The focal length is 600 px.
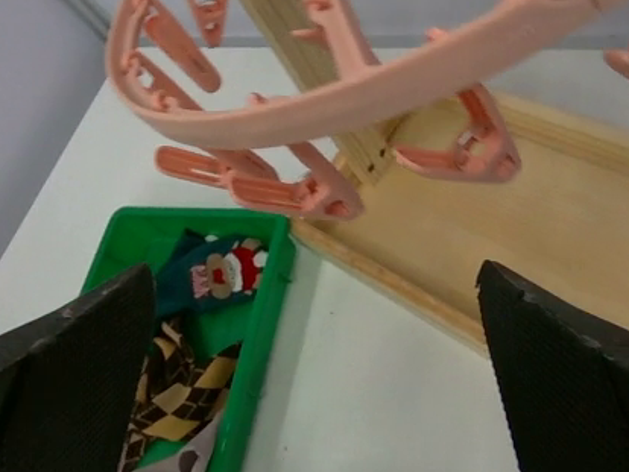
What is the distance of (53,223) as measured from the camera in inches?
33.85

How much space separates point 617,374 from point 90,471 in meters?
0.09

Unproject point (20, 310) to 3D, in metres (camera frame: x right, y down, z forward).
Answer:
(-0.395, 0.099, 0.806)

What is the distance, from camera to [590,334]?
0.318 feet

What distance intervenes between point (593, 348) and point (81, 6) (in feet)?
3.42

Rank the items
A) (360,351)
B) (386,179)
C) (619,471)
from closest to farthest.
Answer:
(619,471)
(360,351)
(386,179)

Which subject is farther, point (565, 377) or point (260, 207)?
point (260, 207)

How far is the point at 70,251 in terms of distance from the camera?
0.82 m

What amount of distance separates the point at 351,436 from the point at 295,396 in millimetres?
71

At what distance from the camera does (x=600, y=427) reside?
3.42 inches

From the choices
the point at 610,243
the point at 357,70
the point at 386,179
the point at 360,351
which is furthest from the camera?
the point at 386,179

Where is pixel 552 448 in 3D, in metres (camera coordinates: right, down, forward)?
(0.042, 0.037, 0.106)

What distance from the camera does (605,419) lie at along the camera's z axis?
0.09m

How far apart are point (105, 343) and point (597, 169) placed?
1.827 ft

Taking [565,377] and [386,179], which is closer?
[565,377]

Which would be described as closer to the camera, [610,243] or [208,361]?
[610,243]

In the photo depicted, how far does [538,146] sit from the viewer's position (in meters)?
0.60

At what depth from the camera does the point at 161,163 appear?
0.868ft

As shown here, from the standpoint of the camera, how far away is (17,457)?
0.280 feet

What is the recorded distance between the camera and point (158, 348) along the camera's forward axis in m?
0.66

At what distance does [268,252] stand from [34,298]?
14.33 inches

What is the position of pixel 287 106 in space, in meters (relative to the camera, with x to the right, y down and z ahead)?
(-0.007, -0.037, 0.166)

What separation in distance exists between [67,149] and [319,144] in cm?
44.5
